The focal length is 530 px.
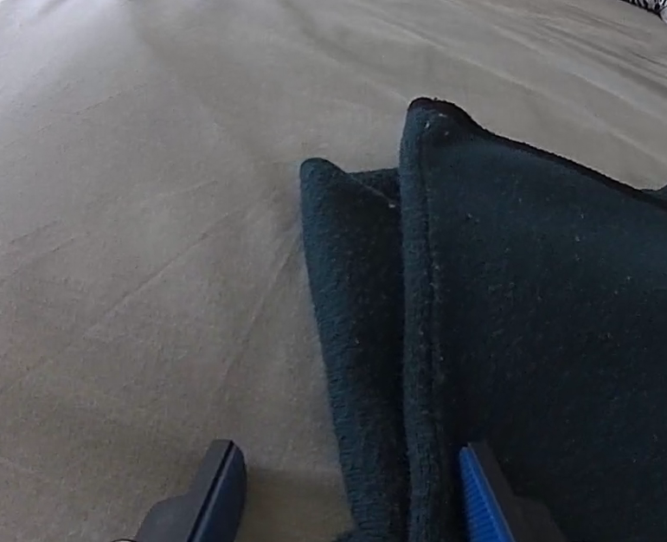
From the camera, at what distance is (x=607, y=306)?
0.150m

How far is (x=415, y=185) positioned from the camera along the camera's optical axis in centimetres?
17.3

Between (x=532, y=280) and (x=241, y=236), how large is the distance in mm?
87

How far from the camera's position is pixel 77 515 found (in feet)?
0.283

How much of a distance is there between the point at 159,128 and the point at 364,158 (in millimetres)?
80

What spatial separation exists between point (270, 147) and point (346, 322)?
9.1 cm

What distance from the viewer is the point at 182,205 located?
0.160 m

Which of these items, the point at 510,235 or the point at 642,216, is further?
the point at 642,216

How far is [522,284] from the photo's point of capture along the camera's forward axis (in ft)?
0.489

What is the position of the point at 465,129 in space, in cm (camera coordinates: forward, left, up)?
(21.4, -5.6, 6.1)

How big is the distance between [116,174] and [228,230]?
49 mm

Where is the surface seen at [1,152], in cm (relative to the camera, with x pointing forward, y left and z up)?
(16.8, 12.5, 4.7)

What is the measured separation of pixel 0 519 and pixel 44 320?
0.053m

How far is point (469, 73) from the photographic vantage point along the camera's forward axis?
307mm

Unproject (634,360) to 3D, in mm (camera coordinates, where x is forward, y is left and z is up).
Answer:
(138, -90, -25)

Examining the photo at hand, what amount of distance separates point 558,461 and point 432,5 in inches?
16.79

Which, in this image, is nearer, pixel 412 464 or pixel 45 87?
pixel 412 464

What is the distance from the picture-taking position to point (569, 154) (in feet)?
0.817

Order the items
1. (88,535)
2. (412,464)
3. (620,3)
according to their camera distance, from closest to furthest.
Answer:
(88,535)
(412,464)
(620,3)

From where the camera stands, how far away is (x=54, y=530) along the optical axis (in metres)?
0.083

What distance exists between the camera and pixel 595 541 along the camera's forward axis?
9.8 centimetres

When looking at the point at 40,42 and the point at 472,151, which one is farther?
the point at 40,42

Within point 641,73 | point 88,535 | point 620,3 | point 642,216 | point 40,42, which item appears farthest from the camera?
point 620,3
